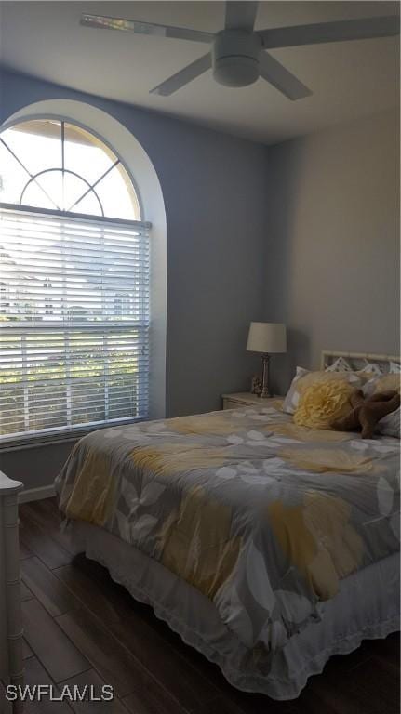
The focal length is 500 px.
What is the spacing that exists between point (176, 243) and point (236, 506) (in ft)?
8.56

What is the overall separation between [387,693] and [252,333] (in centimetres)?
280

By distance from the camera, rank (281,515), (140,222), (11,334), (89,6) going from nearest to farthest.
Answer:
(281,515)
(89,6)
(11,334)
(140,222)

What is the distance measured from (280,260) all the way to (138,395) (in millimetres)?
1735

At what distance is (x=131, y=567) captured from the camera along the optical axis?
239 cm

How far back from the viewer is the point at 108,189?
3988 mm

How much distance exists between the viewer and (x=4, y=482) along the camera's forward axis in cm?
174

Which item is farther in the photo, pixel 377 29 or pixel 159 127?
pixel 159 127

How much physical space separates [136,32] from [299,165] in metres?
2.54

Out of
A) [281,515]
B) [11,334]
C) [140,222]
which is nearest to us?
[281,515]

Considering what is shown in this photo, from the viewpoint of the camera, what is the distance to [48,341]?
3.63 m

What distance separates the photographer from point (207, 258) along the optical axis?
423cm

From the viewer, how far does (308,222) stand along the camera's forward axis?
4.20m

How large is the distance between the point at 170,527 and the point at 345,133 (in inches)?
127

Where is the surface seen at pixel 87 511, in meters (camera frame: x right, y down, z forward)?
(-0.58, 0.80, 2.58)

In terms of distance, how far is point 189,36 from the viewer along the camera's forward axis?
2.00 m

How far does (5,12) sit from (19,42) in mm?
316

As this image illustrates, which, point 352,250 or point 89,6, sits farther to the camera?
point 352,250

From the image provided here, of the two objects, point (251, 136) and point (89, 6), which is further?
point (251, 136)

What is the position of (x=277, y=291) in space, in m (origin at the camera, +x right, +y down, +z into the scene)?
(0.70, -0.59, 4.52)

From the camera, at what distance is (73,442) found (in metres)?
3.75

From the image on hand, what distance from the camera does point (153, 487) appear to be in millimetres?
2244

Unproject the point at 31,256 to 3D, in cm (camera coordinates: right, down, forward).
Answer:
(-118, -71, 351)
